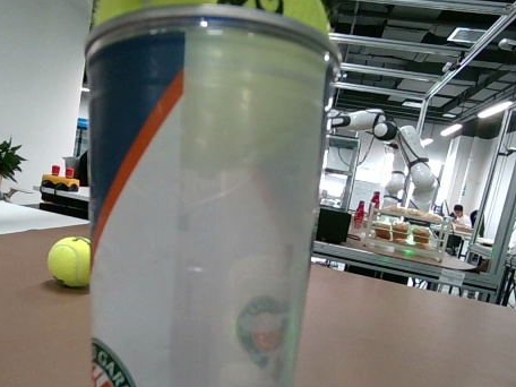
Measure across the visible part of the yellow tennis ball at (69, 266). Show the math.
Actual size ≈ 6.5 cm
Endpoints: (69, 237), (69, 286)
Size in pixels = 286 − 237 = 49 px
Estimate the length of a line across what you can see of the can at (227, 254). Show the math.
Actual size ≈ 5.3 cm
Endpoints: (93, 256), (309, 253)
Size in pixels = √((309 − 93)² + (256 − 253)²) = 216 px
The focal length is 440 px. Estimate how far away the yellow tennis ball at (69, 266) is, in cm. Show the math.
Depth = focal length × actual size / size in pixels = 440 × 6.5 / 49 = 58.4 cm
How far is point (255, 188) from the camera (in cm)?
9.6
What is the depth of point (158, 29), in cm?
8.9
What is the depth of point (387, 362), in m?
0.50
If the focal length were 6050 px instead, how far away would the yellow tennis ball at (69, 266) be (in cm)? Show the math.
Depth = focal length × actual size / size in pixels = 6050 × 6.5 / 49 = 802.6 cm
